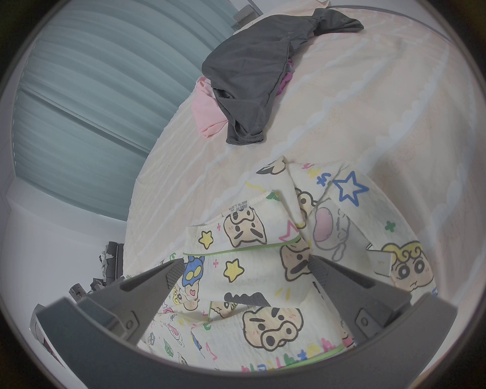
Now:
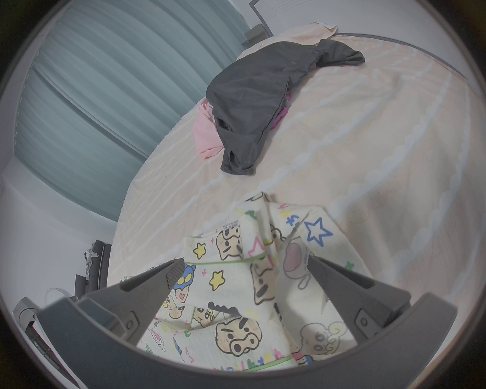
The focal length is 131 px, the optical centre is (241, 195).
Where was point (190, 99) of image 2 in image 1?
[186, 88]
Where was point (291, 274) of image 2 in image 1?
[323, 244]
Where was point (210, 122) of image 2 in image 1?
[210, 98]
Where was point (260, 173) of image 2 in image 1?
[272, 138]
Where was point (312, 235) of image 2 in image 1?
[345, 193]
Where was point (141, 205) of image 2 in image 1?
[147, 198]
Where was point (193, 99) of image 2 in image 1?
[188, 88]
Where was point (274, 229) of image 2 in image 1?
[302, 194]
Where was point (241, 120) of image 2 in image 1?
[244, 87]
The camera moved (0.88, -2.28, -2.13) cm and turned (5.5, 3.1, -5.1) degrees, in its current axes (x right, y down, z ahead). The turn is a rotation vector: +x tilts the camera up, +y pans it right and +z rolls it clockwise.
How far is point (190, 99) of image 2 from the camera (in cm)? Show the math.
Match in image 1: (186, 88)
Lens distortion: too large to triangulate
Depth ≈ 106.8 cm
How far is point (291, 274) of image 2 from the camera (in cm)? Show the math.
Match in image 1: (323, 244)
Lens distortion: too large to triangulate
Depth ≈ 10.9 cm
